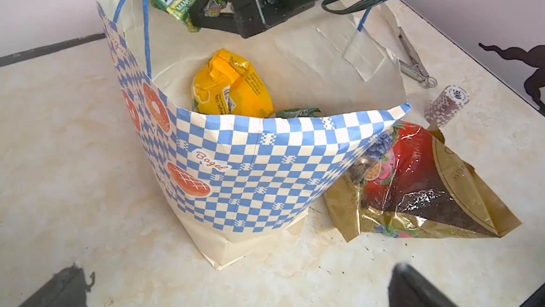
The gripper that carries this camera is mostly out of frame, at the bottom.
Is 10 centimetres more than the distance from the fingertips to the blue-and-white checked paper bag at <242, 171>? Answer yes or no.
no
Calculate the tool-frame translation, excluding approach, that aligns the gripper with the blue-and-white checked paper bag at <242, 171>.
right 1.0 centimetres / down 8.3 centimetres
